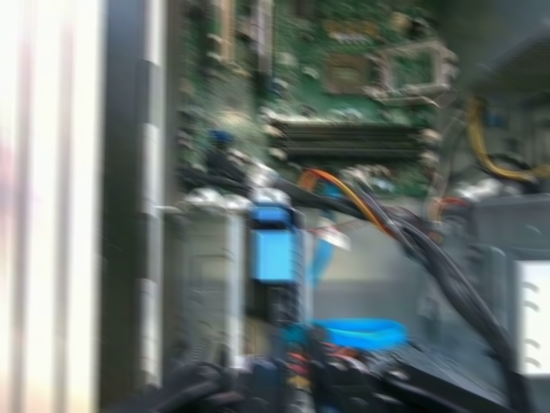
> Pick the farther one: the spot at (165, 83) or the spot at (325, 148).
spot at (325, 148)
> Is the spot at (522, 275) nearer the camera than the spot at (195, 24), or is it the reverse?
spot at (522, 275)
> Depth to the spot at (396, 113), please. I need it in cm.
33.2
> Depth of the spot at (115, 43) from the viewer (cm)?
16.2
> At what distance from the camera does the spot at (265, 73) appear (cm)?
26.3
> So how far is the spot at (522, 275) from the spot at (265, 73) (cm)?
21.6
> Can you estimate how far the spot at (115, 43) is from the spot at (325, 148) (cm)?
19.9
